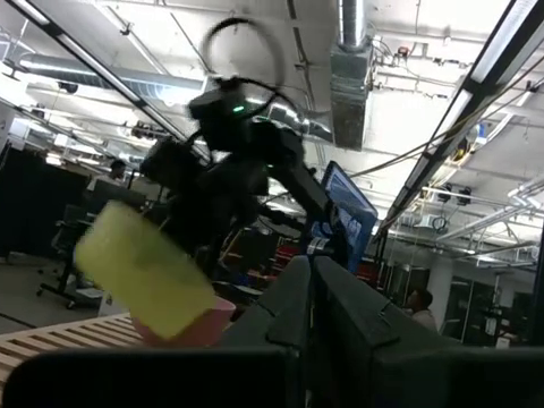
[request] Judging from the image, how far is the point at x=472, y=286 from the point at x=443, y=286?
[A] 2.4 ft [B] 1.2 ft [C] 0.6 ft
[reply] [B]
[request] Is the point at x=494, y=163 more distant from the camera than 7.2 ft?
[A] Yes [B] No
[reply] [A]
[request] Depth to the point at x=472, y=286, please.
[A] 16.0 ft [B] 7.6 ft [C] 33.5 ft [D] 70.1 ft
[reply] [A]
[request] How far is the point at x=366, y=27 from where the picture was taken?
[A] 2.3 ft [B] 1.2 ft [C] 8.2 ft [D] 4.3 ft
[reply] [C]
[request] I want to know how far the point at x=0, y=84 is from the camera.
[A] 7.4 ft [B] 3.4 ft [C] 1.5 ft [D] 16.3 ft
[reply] [D]
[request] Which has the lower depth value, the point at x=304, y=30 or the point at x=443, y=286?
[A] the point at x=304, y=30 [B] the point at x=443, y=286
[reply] [A]
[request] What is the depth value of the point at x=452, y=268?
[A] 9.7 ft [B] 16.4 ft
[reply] [B]
